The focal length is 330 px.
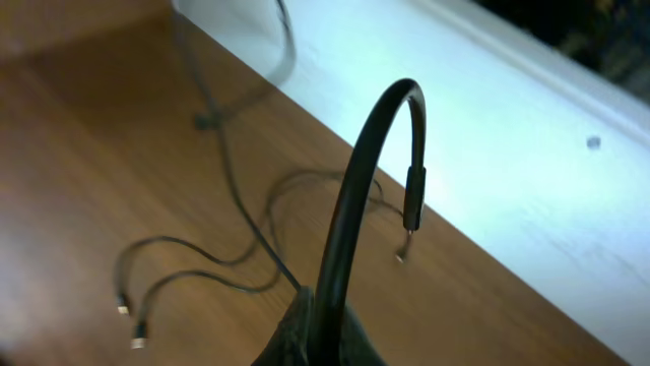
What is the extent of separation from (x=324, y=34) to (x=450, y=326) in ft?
2.106

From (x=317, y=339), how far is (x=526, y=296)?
801 mm

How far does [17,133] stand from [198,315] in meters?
0.522

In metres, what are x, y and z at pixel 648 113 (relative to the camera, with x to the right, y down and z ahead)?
(0.459, -0.097, 0.460)

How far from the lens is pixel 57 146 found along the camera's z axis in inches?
25.73

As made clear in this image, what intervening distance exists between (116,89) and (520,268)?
1.004 m

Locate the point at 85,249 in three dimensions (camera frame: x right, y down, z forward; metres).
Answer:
(-0.404, 0.115, 0.558)

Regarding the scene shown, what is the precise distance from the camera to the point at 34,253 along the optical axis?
53.7 centimetres

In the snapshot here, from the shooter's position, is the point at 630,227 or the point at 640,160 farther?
the point at 630,227

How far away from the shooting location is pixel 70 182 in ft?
2.027

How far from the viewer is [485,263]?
72.9cm

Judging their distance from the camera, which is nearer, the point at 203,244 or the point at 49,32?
the point at 203,244

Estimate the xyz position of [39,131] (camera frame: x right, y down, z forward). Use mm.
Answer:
(-575, -103, 663)

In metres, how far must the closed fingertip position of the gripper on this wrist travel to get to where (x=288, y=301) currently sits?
0.527

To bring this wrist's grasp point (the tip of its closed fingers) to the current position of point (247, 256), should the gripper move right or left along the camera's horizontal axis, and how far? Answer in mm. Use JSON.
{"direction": "left", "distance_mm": 139}

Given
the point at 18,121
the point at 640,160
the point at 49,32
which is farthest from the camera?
the point at 49,32

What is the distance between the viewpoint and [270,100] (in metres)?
0.866

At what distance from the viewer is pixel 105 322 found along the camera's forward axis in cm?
50.6

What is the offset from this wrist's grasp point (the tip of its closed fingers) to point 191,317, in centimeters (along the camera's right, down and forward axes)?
(-21.4, 18.7, 44.3)

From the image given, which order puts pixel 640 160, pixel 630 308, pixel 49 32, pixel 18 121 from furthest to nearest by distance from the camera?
pixel 49 32, pixel 18 121, pixel 630 308, pixel 640 160

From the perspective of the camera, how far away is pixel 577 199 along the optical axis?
0.554 metres

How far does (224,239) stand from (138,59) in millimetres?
557

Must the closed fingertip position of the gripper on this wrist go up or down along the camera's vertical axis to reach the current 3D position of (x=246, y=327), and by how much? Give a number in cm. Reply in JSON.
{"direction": "down", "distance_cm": 20.8}

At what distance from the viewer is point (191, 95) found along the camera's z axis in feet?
2.672

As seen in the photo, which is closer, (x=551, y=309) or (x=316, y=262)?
(x=316, y=262)

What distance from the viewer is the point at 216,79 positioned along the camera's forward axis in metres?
0.863

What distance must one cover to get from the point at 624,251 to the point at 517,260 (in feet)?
0.610
